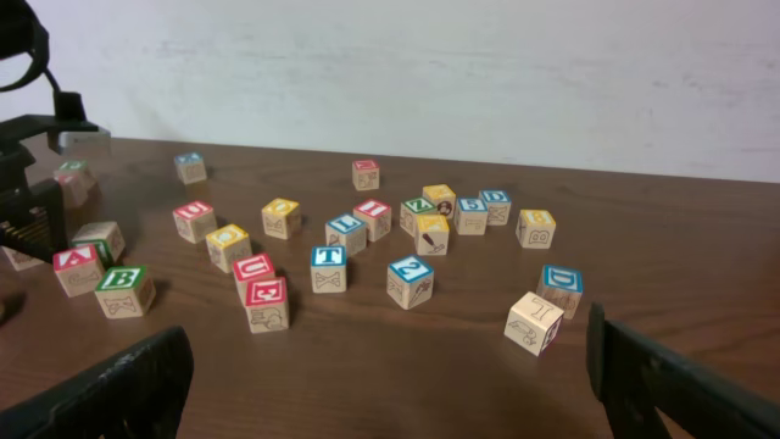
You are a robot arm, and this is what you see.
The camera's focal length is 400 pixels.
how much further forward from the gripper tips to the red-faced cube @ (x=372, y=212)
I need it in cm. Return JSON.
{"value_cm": 30.8}

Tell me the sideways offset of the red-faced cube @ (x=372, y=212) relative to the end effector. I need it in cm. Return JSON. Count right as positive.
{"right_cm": -1.7}

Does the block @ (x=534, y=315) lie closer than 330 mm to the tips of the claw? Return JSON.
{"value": true}

